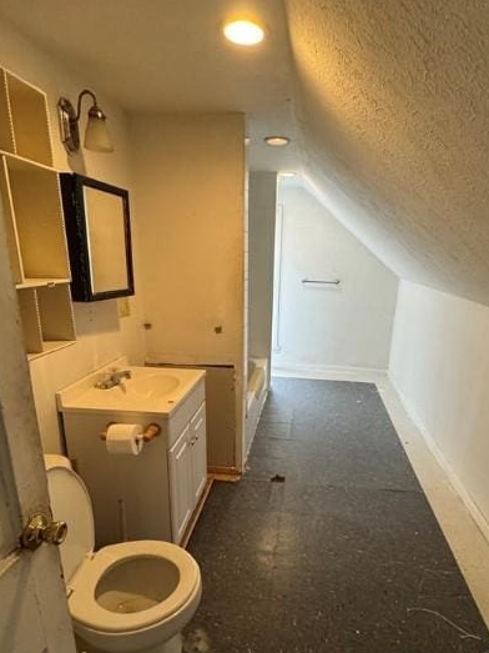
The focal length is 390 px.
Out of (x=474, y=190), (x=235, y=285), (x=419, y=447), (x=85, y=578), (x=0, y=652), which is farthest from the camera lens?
(x=419, y=447)

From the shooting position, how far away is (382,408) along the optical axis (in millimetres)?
3688

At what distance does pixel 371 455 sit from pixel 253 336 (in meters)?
1.61

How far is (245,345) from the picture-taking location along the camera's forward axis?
8.12 feet

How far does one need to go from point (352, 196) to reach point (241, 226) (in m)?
0.74

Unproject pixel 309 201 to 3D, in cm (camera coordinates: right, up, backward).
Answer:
(75, 135, -446)

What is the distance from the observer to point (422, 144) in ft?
3.62

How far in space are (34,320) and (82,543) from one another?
2.77ft

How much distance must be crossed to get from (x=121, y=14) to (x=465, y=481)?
2778 millimetres

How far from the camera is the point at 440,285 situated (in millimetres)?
2788

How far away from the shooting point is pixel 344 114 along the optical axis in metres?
1.42

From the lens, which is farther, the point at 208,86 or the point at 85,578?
the point at 208,86

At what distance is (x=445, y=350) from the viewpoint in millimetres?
2827

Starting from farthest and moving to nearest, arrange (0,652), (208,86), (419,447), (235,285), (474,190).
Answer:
(419,447) > (235,285) > (208,86) > (474,190) > (0,652)

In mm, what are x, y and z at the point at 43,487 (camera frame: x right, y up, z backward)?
(-408, -334, -793)

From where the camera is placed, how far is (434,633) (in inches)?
54.5

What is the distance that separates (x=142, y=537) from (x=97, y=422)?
1.97ft

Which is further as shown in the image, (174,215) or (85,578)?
(174,215)

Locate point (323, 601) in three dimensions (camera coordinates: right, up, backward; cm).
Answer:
(35, -123, -157)

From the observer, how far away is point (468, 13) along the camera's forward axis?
0.64 metres

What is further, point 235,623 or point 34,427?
point 235,623

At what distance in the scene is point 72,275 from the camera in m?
1.75

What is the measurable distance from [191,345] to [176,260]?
0.52m
